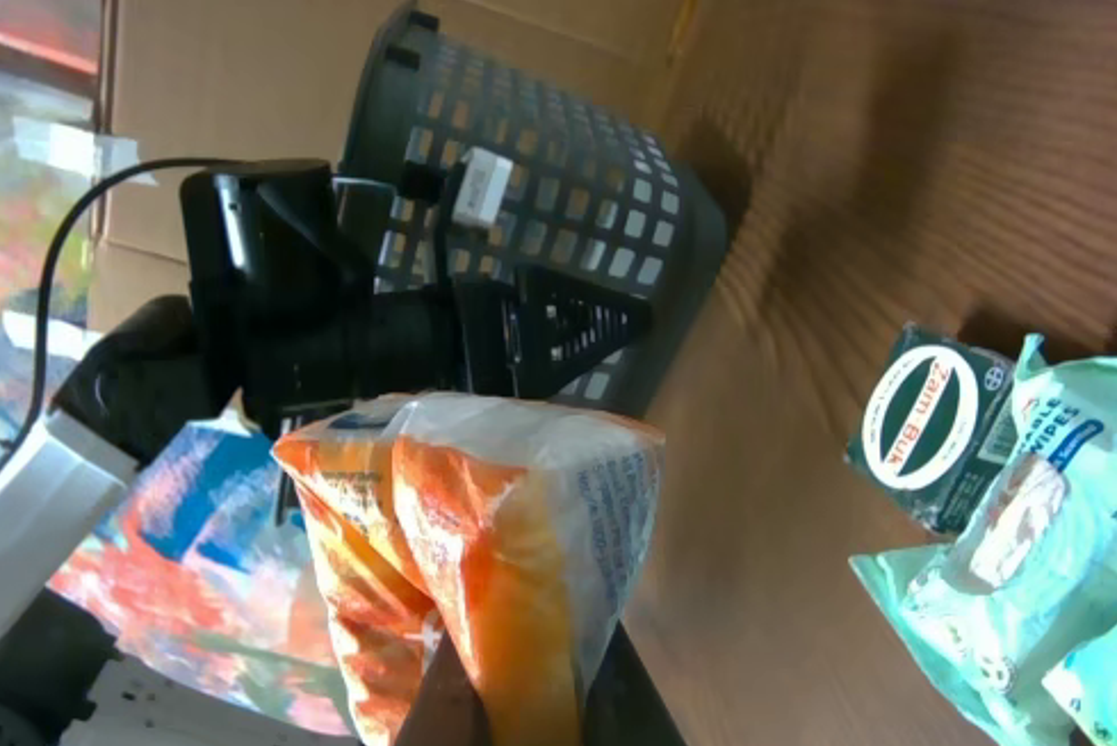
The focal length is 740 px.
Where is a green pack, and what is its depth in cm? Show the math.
Pixel: (933, 443)
Endpoints: (901, 505), (975, 350)
Apparent size = sqrt((975 - 901)^2 + (505 - 350)^2) = 172 px
Real size: about 6.1 cm
Distance = focal length * real size / apparent size = 740 * 6.1 / 172 = 26.2 cm
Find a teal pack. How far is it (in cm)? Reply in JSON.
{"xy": [1090, 519], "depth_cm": 19.5}
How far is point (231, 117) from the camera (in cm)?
86.3
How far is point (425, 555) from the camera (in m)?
0.086
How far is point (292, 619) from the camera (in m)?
1.216
